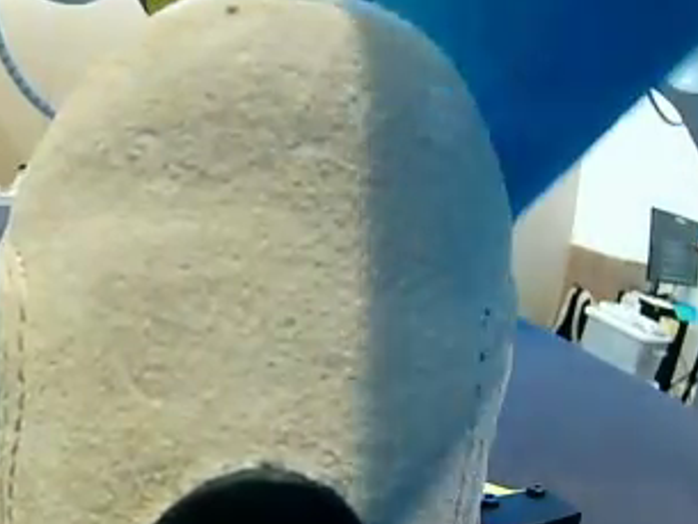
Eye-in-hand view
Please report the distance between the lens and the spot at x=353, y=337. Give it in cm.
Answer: 4.6 centimetres
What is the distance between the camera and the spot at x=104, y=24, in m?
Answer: 1.910 metres
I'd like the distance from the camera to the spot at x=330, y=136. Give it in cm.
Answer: 4.6 centimetres
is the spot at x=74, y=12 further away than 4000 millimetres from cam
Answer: no
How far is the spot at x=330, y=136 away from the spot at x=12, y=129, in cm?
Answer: 253.1 centimetres
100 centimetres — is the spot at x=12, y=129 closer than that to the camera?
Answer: no
